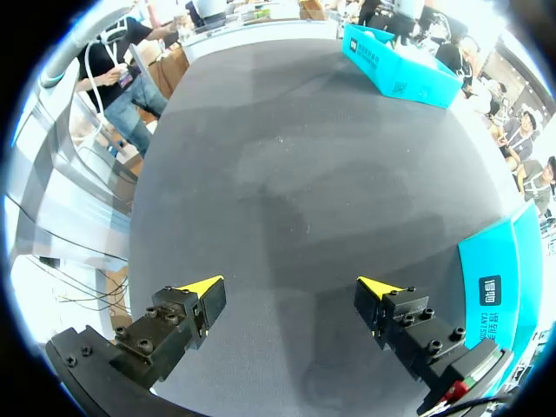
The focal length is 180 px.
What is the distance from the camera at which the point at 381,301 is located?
7.2 cm

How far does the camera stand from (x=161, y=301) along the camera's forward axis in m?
0.057

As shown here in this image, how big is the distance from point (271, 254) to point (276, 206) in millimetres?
74

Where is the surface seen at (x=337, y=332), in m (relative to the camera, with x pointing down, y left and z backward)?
(0.166, -0.066, -0.211)

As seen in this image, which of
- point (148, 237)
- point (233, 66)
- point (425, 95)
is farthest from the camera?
point (233, 66)

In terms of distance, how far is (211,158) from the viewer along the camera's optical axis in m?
0.315

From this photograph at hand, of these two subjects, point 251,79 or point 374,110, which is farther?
point 251,79

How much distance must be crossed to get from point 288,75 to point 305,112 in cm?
19.6

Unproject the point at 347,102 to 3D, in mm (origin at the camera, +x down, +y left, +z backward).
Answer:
(-267, -135, -363)

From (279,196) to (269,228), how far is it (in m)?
0.052

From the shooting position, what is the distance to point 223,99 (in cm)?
38.5

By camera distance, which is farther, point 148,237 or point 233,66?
point 233,66

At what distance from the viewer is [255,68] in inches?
17.49

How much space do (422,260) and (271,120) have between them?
388 mm

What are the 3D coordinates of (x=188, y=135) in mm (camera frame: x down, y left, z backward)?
(-180, 233, -345)

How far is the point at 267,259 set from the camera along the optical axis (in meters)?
0.250

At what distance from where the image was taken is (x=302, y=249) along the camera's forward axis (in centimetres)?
25.3

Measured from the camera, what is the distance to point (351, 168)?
0.297 m

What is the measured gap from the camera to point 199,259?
0.252m

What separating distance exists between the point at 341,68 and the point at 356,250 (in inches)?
22.03

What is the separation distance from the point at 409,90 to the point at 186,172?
0.602m

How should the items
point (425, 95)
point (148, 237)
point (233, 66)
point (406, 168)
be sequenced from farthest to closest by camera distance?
point (233, 66) > point (425, 95) > point (406, 168) > point (148, 237)
